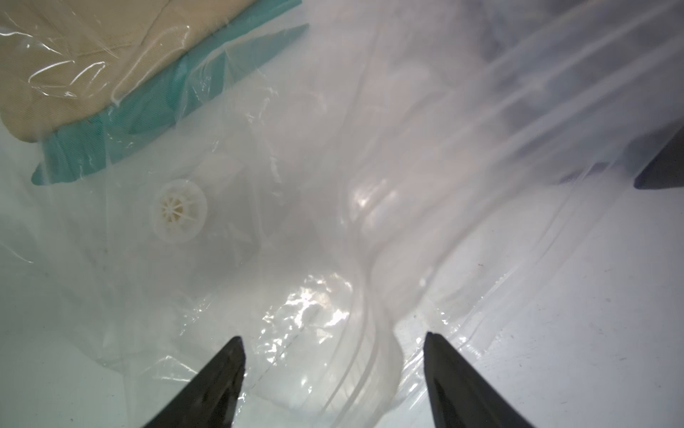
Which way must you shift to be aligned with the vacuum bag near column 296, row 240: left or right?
Left.
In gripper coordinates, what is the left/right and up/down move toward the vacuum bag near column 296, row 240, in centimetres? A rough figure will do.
4 cm to the left / 3 cm down.
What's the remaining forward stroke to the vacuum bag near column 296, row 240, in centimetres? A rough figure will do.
Around 11 cm.
